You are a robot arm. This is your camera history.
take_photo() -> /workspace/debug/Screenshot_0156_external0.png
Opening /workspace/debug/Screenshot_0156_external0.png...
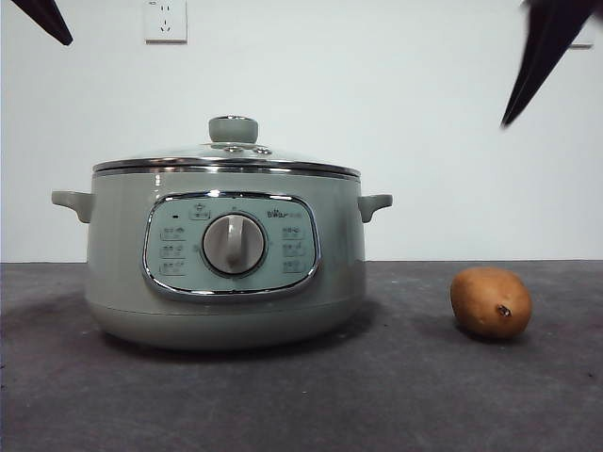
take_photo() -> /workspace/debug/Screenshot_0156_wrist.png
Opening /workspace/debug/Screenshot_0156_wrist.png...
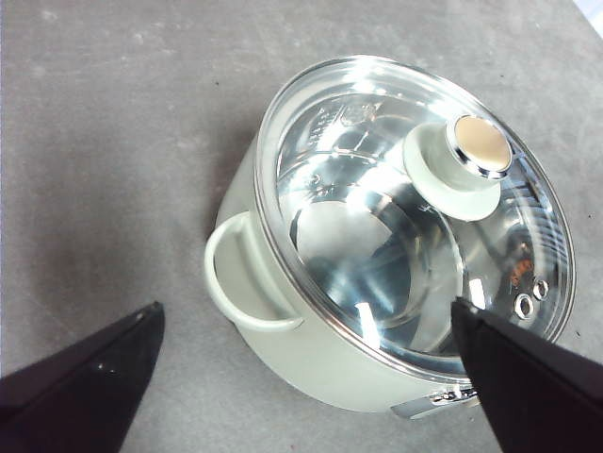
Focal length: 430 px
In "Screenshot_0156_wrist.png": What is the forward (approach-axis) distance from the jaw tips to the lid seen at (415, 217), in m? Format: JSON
{"estimate_m": 0.277}
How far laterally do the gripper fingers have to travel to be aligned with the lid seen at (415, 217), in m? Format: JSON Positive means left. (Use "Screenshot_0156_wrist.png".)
{"left_m": -0.103}
